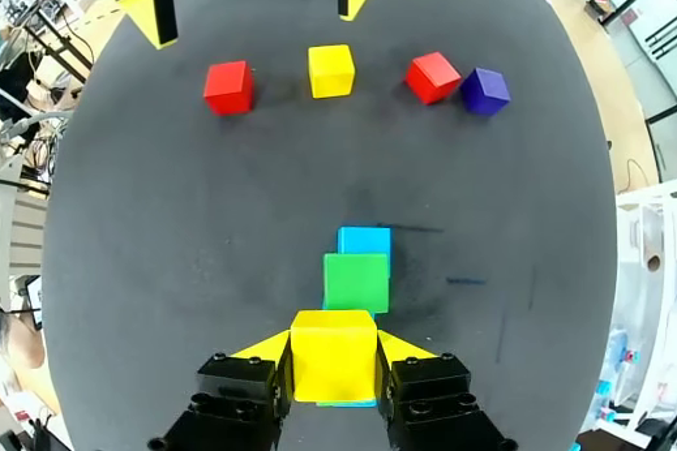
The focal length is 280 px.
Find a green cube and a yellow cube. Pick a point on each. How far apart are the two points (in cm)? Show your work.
Green cube: at (354, 276), depth ≈ 13.0 cm
Yellow cube: at (330, 67), depth ≈ 17.0 cm
Gap in the image plane ≈ 13.9 cm
Depth gap = 17.0 - 13.0 = 4.0 cm
Distance = √(gap in the image plane² + depth gap²) = √(13.9² + 4.0²) = 14.5 cm
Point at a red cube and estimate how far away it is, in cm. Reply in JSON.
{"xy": [432, 77], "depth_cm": 17.8}
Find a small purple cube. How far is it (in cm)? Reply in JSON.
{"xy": [484, 90], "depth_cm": 18.1}
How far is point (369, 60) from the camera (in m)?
0.206
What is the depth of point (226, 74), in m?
0.163
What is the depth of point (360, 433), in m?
0.177
